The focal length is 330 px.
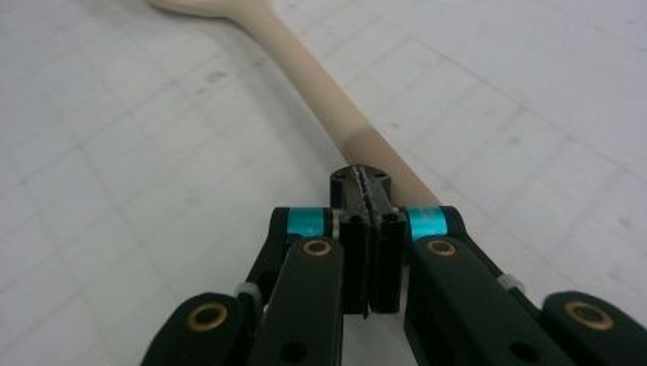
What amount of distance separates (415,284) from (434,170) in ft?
0.21

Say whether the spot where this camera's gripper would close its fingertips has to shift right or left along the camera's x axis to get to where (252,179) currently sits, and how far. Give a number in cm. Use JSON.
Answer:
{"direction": "left", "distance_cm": 3.6}

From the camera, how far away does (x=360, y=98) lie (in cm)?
13.9

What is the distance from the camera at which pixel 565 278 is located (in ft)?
0.33

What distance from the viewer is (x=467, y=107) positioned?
0.435 feet

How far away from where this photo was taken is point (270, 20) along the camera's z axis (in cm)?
16.0

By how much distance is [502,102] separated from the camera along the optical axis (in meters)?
0.13

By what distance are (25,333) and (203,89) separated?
108 millimetres

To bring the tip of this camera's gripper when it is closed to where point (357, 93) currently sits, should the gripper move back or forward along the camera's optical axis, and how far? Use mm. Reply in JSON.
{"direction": "forward", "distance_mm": 28}

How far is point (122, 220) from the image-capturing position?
0.12 m

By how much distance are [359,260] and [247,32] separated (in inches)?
5.32

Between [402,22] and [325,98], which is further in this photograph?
[402,22]

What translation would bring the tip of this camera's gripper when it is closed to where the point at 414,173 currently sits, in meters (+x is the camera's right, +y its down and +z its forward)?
(0.024, -0.010, 0.008)

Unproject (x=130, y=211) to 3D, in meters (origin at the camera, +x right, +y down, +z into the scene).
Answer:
(-0.072, 0.011, 0.124)

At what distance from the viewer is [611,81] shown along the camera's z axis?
0.13 m

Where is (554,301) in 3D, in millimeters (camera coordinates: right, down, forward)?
(38, 20, 54)

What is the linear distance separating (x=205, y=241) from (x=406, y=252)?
0.07m

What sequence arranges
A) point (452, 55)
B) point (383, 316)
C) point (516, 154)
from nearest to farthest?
point (383, 316)
point (516, 154)
point (452, 55)

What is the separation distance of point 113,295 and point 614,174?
17.7cm

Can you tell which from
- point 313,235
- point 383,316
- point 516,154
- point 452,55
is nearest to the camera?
point 313,235

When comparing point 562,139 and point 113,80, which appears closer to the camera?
point 562,139

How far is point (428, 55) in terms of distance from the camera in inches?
5.77

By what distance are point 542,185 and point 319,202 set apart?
0.08 m

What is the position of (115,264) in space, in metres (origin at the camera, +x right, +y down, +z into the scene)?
(-0.073, 0.029, 0.115)

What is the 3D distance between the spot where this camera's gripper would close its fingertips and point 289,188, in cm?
2.4

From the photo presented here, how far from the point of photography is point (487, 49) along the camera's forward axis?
14.6 centimetres

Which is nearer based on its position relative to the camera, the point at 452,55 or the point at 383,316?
the point at 383,316
